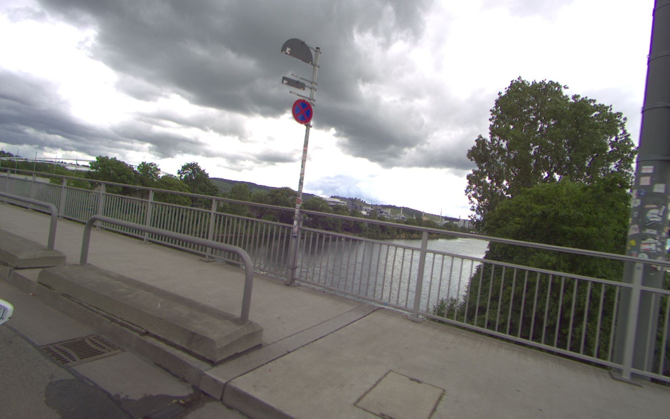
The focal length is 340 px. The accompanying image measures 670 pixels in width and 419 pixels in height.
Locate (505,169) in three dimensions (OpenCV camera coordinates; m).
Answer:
(16.39, -4.62, 33.34)

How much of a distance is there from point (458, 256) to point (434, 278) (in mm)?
438

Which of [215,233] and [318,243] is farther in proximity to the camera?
[215,233]

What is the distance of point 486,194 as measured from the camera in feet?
113

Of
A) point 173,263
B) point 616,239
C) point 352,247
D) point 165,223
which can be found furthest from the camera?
point 616,239

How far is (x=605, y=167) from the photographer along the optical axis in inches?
1457

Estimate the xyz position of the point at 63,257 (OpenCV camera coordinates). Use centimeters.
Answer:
(-426, 58, 537)

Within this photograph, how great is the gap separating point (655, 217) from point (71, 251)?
367 inches

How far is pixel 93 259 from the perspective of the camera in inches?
248

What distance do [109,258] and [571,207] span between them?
1446 centimetres

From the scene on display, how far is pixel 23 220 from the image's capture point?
10023mm

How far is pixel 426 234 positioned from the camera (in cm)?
495

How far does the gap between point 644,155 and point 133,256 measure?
8.43 meters

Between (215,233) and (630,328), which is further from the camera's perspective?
(215,233)

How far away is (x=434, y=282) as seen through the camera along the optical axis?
4.92m

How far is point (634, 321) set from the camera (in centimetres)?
377

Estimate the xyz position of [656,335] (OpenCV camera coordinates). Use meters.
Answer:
(3.60, 1.27, 3.88)

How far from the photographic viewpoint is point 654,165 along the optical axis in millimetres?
3966

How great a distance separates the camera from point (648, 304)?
3932 mm

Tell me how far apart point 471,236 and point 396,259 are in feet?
3.60

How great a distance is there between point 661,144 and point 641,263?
4.44ft

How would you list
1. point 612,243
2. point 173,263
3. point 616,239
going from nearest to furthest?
point 173,263
point 612,243
point 616,239
